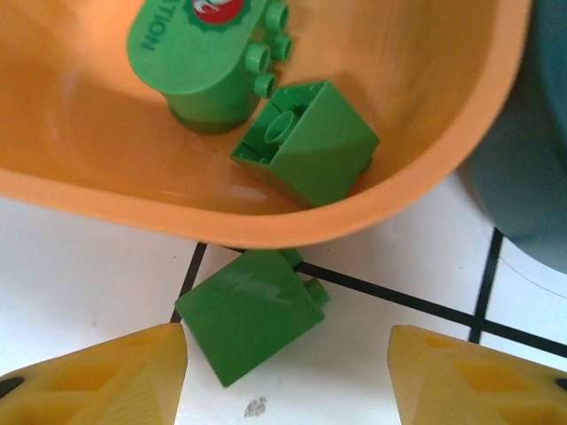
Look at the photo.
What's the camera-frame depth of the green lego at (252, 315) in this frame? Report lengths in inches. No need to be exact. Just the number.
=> 4
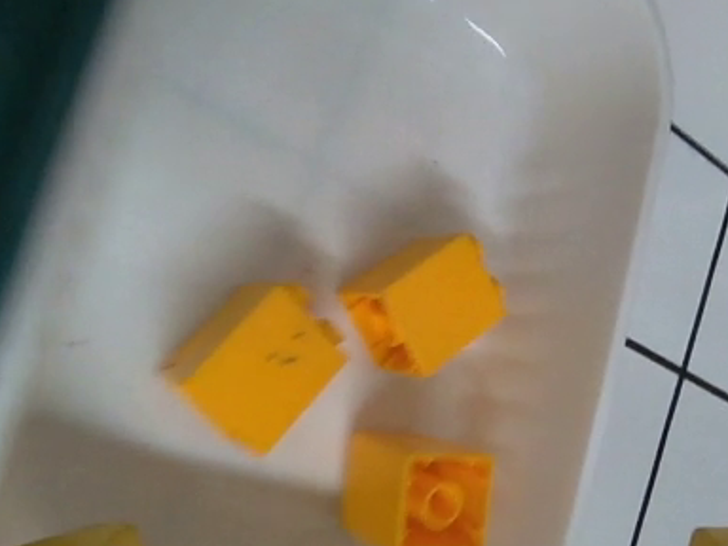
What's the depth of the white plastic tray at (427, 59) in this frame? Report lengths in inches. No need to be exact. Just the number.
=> 11
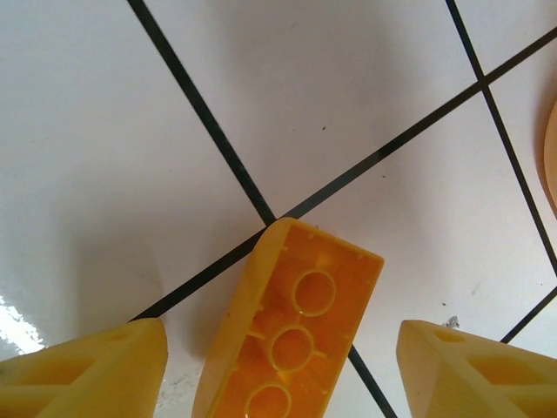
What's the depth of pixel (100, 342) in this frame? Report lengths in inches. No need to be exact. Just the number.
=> 3
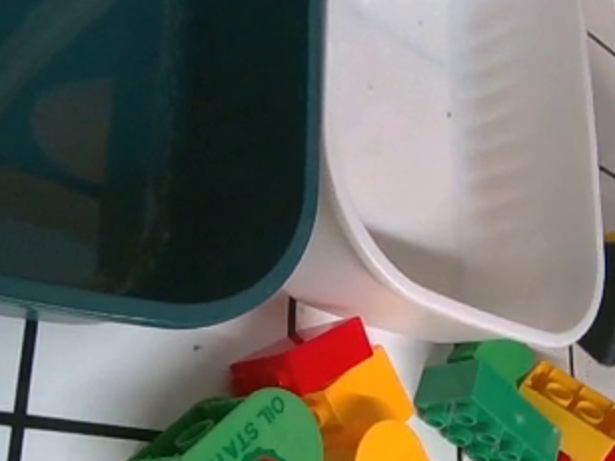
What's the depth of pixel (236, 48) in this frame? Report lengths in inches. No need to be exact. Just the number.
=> 11
